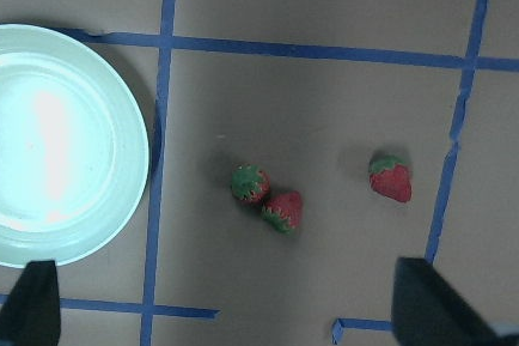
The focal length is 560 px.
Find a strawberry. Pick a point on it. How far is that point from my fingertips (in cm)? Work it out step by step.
Where the fingertips would meet: pixel (224, 276), depth ≈ 15.9 cm
Strawberry: pixel (388, 171), depth ≈ 43.1 cm
Ahead = object depth - fingertip depth = 43.1 - 15.9 = 27.2 cm
Right of the fingertips ≈ 14.5 cm
Down from the fingertips ≈ -1.4 cm
Straight-line distance = √(ahead² + right² + down²) = √(27.2² + 14.5² + (-1.4)²) = 30.9 cm
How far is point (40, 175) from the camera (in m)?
0.458
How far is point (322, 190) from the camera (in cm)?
46.4
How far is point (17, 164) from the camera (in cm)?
45.6
